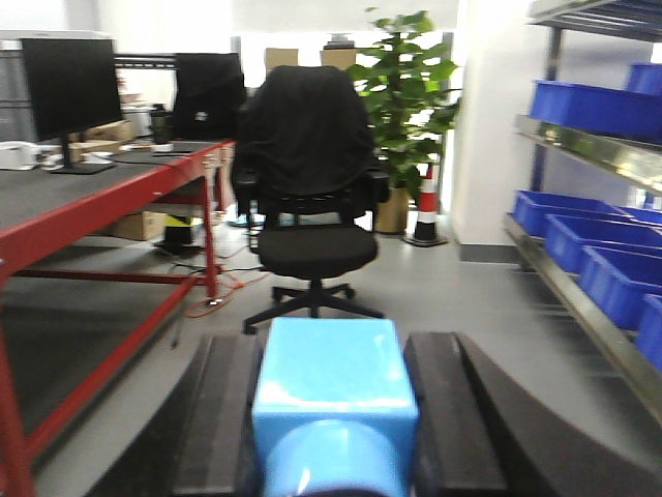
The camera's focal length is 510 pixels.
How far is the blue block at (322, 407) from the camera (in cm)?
8.4
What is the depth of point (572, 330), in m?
2.207
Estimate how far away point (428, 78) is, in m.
3.166
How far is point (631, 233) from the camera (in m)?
2.121
